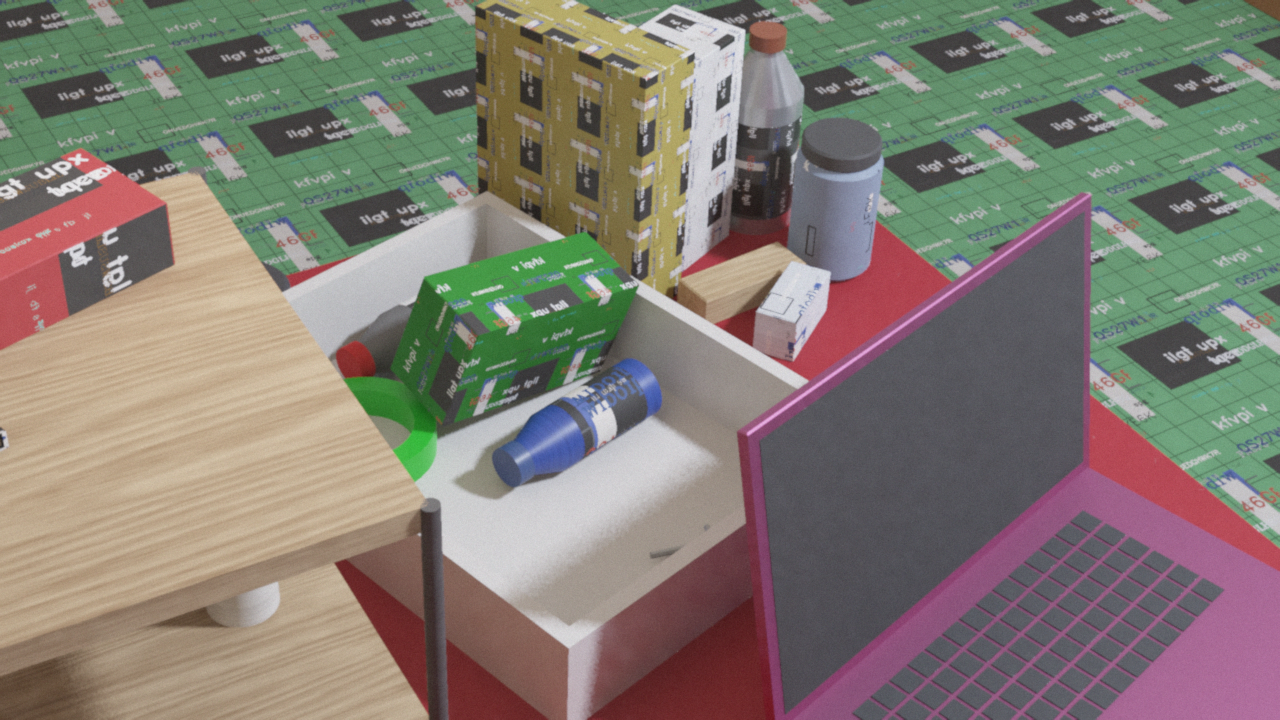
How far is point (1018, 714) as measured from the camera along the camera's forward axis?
118.6cm

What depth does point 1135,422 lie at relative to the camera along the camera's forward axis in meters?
2.946

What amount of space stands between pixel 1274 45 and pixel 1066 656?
3028 mm

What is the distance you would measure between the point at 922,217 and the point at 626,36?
2020mm

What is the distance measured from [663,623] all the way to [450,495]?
0.700 feet

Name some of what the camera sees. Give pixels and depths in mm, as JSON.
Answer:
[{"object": "block", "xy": [734, 283], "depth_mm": 1515}, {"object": "box", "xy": [587, 128], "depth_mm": 1438}]

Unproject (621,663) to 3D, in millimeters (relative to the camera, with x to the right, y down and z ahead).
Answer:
(-11, 188, 1185)

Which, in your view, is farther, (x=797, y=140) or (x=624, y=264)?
(x=797, y=140)

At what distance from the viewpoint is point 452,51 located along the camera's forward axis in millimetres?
3791

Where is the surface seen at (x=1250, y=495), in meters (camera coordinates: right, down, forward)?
(0.900, 0.200, 2.820)

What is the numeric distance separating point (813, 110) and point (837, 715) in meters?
2.587

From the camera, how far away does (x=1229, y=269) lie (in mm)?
3288

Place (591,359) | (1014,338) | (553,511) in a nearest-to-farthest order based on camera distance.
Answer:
(1014,338), (553,511), (591,359)

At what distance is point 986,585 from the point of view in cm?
127.5

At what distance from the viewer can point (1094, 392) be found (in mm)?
3001

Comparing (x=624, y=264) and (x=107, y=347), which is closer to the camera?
(x=107, y=347)

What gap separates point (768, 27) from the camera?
154.1cm

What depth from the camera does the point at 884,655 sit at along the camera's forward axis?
122.1cm
